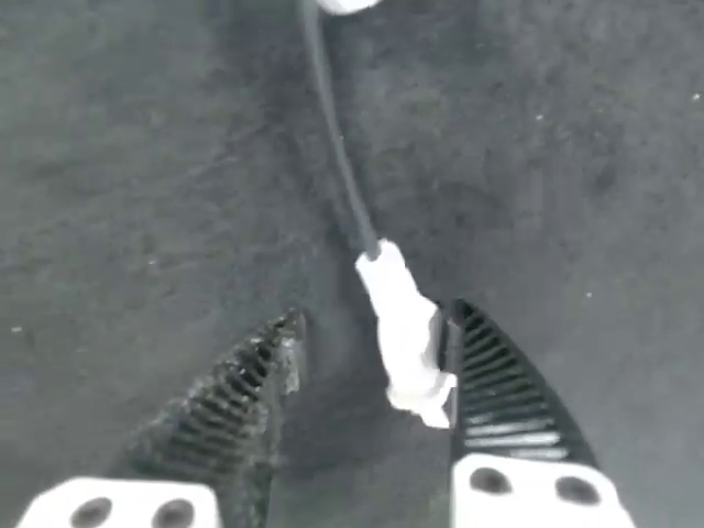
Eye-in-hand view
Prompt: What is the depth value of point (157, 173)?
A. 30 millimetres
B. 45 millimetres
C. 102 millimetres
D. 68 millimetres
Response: C

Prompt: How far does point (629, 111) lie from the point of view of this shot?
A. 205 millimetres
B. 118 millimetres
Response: B

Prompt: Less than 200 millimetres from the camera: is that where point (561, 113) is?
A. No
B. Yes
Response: B

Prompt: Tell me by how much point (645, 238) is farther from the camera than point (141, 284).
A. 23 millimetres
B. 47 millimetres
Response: A

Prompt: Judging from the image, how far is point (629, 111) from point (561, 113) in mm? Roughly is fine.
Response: 18 millimetres.

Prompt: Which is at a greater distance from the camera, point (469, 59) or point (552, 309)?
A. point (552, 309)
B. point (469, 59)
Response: A

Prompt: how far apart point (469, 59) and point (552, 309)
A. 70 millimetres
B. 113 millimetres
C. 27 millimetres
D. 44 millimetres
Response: A

